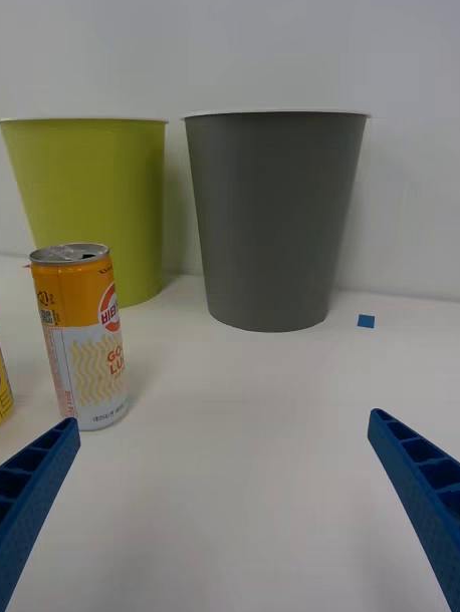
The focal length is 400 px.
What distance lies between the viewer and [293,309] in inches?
17.66

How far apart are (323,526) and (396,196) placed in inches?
17.36

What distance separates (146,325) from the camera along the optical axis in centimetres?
47.4

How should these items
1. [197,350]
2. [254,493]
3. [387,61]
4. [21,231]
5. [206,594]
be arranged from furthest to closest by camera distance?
[21,231] > [387,61] > [197,350] > [254,493] > [206,594]

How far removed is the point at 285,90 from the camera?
0.513 m

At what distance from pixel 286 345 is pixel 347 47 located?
1.208ft

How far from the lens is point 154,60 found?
21.41 inches

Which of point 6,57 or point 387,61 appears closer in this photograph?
point 387,61

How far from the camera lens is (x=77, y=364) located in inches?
10.70

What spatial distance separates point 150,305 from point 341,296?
0.890ft

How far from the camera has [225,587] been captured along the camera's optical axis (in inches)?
7.59

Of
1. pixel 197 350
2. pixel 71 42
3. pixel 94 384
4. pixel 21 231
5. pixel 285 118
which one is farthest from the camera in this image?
pixel 21 231

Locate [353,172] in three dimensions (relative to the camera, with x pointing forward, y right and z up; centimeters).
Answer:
(41.8, 13.0, 14.2)

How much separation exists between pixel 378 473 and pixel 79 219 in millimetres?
401

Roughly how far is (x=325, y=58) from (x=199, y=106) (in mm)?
175

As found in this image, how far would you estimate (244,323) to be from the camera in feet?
1.507

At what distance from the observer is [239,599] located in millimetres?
187

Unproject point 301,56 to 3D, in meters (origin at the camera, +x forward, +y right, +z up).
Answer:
(0.493, 0.090, 0.313)

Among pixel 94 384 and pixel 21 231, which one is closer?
pixel 94 384

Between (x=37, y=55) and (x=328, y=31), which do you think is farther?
(x=37, y=55)

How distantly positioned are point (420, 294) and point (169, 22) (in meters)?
0.506

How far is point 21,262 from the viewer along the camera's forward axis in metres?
0.724

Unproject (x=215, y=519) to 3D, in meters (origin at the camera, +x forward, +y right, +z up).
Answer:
(0.229, -0.009, -0.126)
